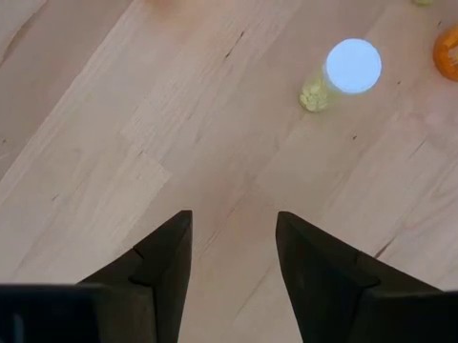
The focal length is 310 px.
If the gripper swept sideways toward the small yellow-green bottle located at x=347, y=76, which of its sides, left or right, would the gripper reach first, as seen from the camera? left
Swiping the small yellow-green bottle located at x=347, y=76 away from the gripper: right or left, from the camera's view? right
